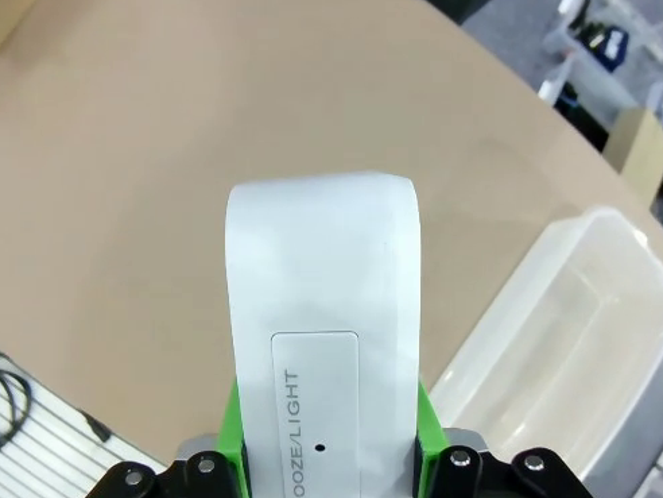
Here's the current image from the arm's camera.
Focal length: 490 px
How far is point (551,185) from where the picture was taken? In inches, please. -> 21.6 in
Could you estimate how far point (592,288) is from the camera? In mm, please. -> 569 mm
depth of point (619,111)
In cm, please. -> 145.1 cm
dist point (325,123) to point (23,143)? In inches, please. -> 12.9 in
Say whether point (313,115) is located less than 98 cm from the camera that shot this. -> yep
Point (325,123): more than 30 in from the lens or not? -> nope
